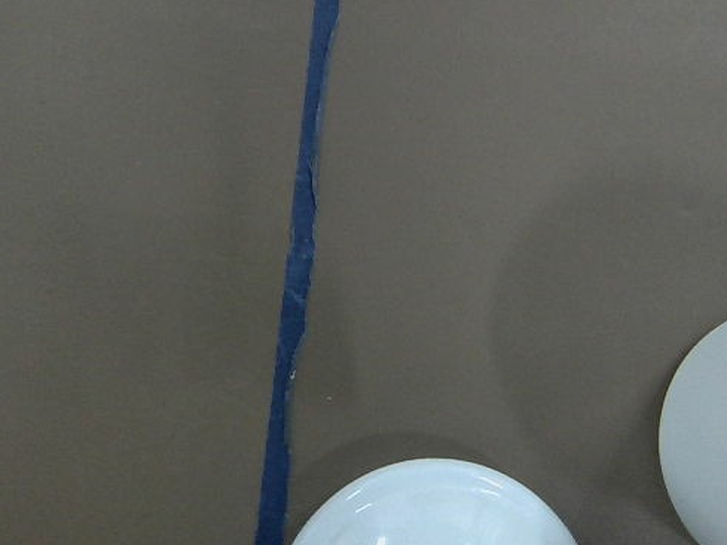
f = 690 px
pixel column 472, row 419 depth from viewpoint ... 24.8 cm
pixel column 58, row 513 depth from viewpoint ... 24.1 cm
pixel column 110, row 245 depth from viewpoint ... 24.8 cm
pixel column 83, row 269 depth from viewpoint ... 24.7 cm
pixel column 671, row 3 depth from viewpoint ... 25.9 cm
pixel column 237, row 431 depth from viewpoint ... 24.5 cm
3D distance between pixel column 237, row 431 and pixel column 472, row 419 ... 8.3 cm
